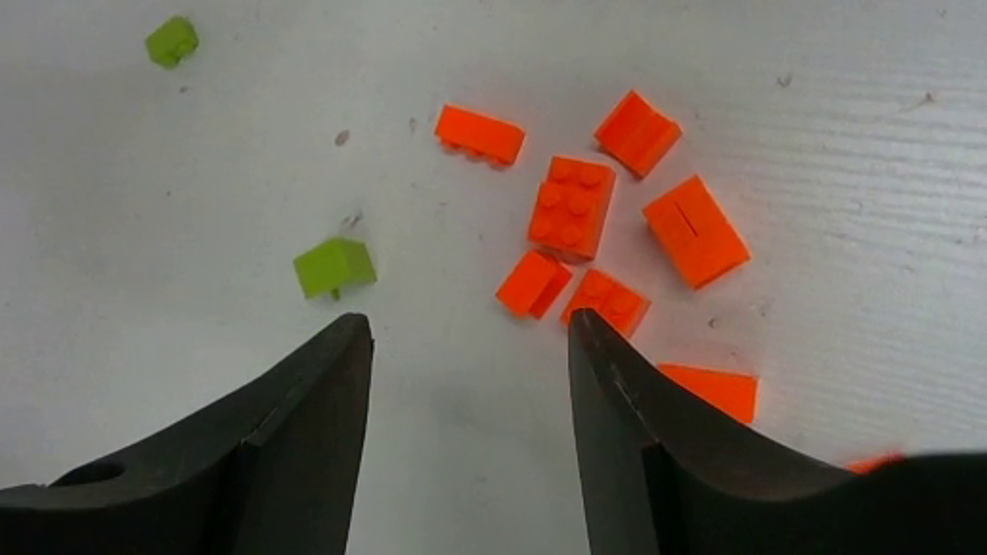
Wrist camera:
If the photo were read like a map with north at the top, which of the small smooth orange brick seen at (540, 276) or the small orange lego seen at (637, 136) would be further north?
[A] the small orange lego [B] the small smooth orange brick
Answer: [A] the small orange lego
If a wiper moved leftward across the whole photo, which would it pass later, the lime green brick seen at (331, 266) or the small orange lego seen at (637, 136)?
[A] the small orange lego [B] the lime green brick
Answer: [B] the lime green brick
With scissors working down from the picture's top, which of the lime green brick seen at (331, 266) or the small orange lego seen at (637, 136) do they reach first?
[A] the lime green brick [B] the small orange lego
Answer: [B] the small orange lego
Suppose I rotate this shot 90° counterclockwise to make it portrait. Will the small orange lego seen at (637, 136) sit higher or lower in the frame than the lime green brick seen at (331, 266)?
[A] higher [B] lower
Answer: [A] higher
